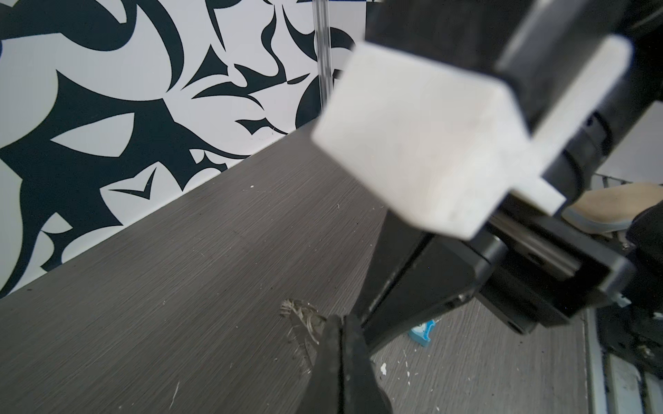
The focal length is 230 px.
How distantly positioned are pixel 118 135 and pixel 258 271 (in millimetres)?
361

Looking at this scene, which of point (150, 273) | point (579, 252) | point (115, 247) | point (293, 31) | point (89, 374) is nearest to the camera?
point (579, 252)

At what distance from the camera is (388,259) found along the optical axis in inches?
4.16

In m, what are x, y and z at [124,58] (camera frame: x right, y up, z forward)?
(-0.376, 0.227, 0.401)

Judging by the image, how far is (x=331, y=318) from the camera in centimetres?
8.8

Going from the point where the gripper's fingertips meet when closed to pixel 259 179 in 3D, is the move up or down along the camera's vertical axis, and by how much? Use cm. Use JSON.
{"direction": "up", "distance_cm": 9.3}

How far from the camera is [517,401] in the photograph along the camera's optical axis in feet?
0.816

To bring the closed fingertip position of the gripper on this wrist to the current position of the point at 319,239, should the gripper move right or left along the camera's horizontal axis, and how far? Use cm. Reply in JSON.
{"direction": "left", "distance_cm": 3.5}

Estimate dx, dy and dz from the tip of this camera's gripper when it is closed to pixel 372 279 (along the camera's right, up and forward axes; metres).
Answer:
(0.016, 0.015, 0.014)

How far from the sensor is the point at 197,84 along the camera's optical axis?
50.5 centimetres

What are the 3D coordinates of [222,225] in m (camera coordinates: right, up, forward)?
(-0.228, -0.051, 0.449)

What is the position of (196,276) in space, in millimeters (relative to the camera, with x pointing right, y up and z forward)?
(-230, -118, 370)

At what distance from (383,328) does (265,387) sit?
0.245 meters

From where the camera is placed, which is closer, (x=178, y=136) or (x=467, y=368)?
(x=467, y=368)

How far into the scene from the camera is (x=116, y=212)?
46.2cm

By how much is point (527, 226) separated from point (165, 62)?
0.604 meters

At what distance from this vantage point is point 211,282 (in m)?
0.362

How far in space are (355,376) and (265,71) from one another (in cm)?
70.2

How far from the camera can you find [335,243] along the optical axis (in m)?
0.407

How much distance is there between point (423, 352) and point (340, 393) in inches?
10.86

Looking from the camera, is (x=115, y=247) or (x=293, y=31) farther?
(x=293, y=31)

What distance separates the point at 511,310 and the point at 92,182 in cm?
62.2

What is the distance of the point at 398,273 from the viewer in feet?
0.340

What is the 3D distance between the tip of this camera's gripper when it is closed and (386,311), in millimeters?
23

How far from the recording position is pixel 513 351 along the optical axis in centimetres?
28.2

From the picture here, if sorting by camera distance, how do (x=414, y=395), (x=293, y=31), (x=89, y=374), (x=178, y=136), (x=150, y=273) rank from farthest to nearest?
(x=293, y=31) > (x=178, y=136) > (x=150, y=273) > (x=89, y=374) > (x=414, y=395)

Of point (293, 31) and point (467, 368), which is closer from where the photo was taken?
point (467, 368)
